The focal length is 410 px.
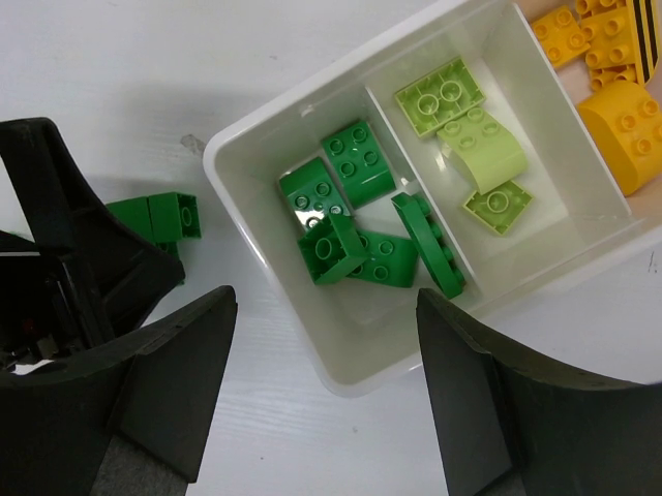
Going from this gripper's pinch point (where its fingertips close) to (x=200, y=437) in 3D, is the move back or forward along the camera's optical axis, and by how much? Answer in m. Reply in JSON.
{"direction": "back", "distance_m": 0.034}

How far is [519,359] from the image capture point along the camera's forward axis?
83 millimetres

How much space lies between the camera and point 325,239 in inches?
9.46

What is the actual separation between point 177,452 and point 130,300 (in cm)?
12.6

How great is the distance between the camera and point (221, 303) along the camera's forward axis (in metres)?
0.134

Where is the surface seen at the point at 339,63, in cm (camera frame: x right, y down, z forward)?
(0.0, -8.5, 18.8)

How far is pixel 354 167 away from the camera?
0.253 metres

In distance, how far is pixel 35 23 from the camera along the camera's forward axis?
294 mm

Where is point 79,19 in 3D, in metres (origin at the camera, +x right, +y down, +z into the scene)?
(-0.190, -0.164, 0.292)

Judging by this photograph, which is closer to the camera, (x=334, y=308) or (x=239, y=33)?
(x=334, y=308)

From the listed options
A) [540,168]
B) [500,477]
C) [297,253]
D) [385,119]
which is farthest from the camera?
[540,168]

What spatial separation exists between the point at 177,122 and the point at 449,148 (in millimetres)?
190

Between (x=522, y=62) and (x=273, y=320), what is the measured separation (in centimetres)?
22.5

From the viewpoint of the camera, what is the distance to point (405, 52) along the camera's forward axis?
20.2cm

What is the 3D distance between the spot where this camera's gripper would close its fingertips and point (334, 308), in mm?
115

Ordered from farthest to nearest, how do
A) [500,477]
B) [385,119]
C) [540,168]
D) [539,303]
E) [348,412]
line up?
[348,412] → [540,168] → [385,119] → [539,303] → [500,477]

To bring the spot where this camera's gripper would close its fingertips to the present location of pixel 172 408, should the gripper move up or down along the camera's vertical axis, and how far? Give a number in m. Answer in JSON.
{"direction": "down", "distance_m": 0.020}

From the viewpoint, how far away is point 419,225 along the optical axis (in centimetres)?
22.3

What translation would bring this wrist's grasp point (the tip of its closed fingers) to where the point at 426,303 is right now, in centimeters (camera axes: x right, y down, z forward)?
(3.4, 0.0, -1.8)

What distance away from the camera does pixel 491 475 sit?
77mm

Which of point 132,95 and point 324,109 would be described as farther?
point 132,95

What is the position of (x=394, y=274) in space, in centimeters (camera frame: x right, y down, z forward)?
(3.4, 1.8, 25.7)

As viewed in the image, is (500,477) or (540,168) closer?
(500,477)

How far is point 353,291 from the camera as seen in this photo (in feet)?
0.914

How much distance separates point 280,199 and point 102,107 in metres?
0.153

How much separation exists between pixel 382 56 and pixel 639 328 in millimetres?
246

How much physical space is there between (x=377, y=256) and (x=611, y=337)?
17.1 centimetres
